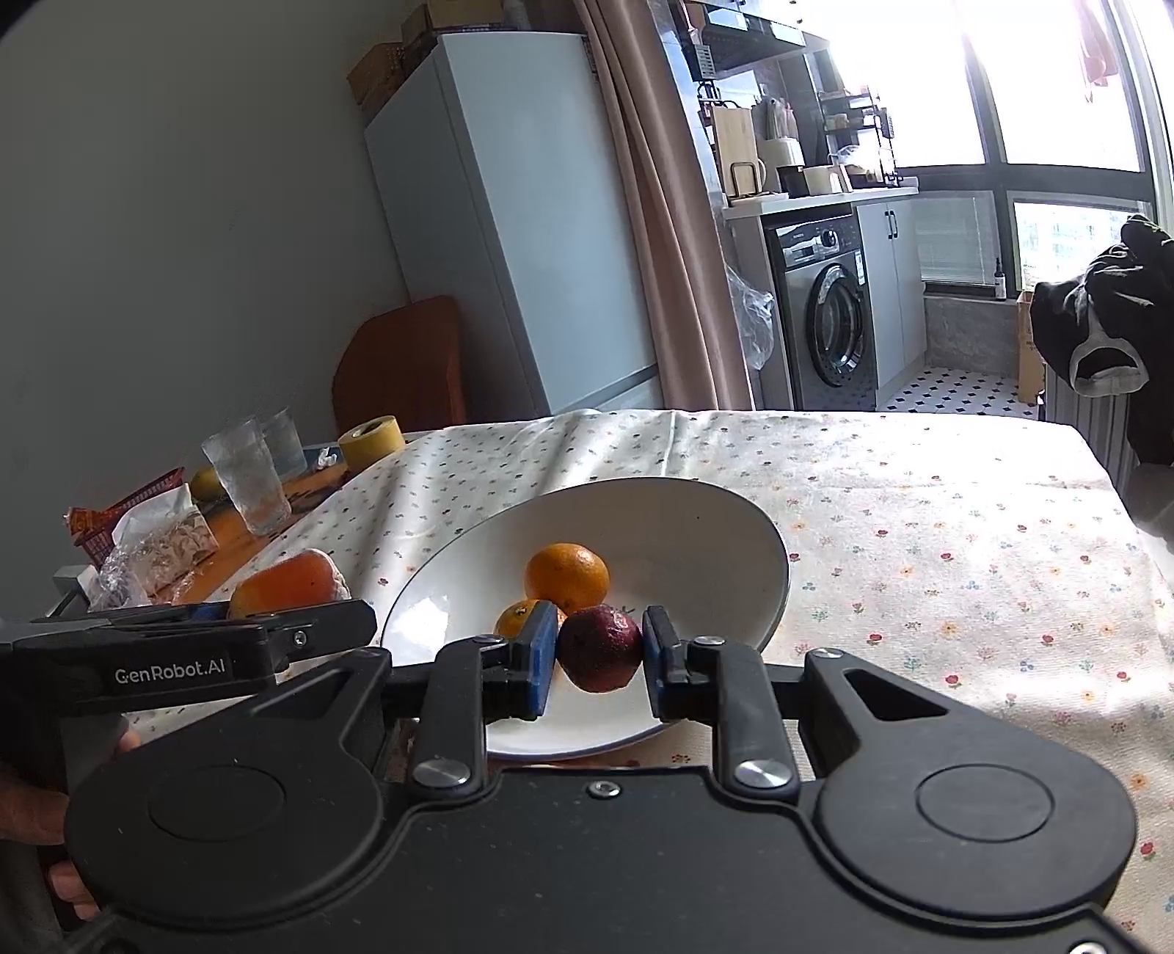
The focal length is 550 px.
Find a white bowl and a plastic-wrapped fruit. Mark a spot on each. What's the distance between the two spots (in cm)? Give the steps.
White bowl: at (690, 548), depth ≈ 30.0 cm
Plastic-wrapped fruit: at (601, 650), depth ≈ 11.7 cm
Offset in the image plane ≈ 4.9 cm
Depth offset = 30.0 - 11.7 = 18.3 cm
Distance = √(offset in the image plane² + depth offset²) = √(4.9² + 18.3²) = 18.9 cm
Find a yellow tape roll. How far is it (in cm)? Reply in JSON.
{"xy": [376, 439], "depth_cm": 60.2}
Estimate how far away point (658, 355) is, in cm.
126.8
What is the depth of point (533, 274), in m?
1.032
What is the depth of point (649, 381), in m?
1.284
